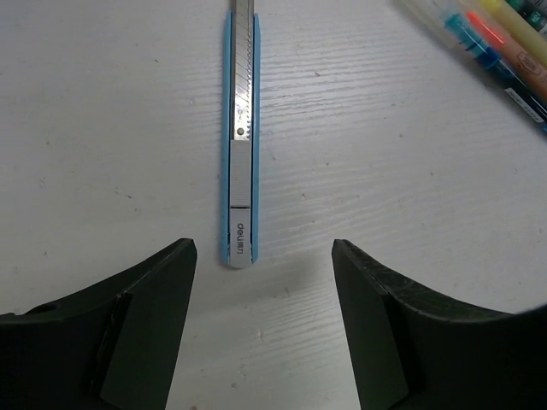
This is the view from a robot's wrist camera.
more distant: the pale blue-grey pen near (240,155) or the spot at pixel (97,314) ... pale blue-grey pen near (240,155)
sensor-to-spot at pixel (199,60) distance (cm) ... 16.5
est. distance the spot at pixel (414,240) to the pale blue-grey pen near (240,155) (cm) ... 10.8
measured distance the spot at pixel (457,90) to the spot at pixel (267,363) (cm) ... 18.6
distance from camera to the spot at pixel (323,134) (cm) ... 17.7
